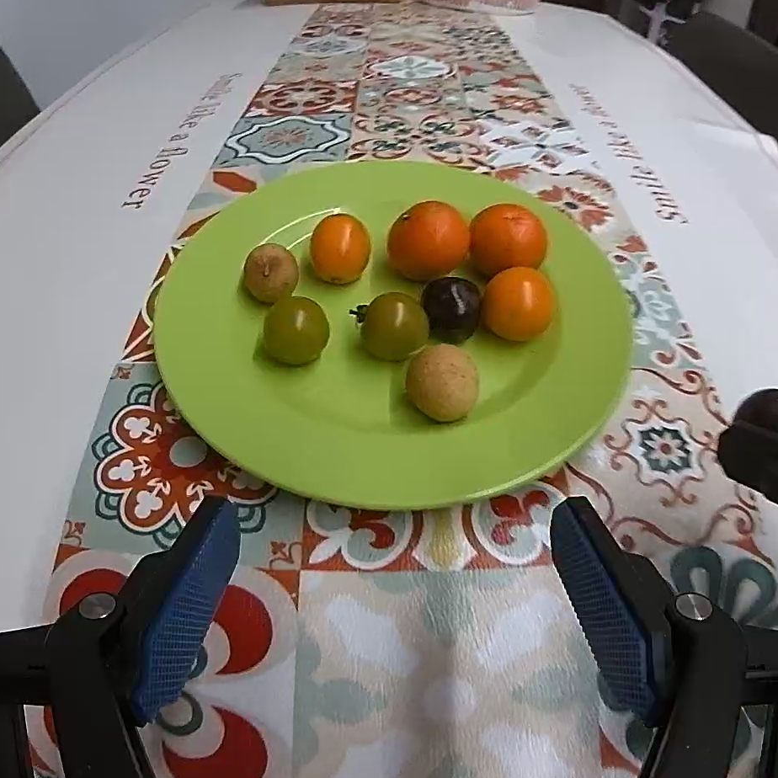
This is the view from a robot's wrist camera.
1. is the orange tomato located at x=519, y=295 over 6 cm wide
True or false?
false
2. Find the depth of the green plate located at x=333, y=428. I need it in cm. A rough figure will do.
Roughly 19 cm.
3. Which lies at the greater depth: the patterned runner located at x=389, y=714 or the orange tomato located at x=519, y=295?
The orange tomato is the more distant one.
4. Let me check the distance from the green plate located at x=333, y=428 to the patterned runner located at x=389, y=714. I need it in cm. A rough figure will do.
It's about 10 cm.
